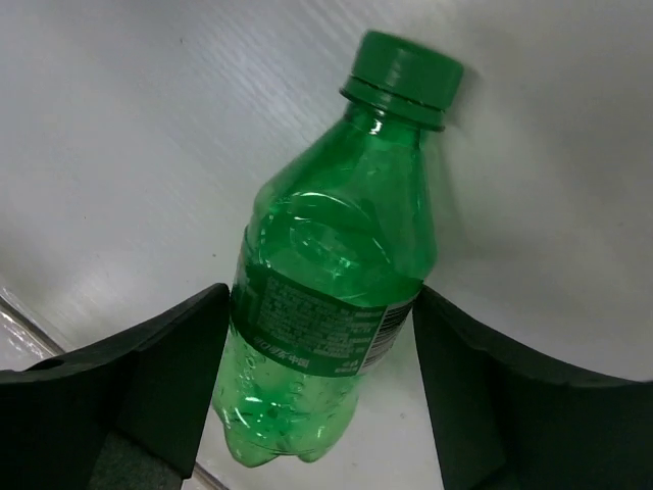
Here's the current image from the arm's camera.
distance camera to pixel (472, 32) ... 0.12 meters.
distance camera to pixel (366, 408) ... 0.21 meters.
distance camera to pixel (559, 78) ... 0.12 meters.
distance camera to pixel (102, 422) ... 0.07 meters.
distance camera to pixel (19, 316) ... 0.29 meters.
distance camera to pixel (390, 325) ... 0.12 meters.
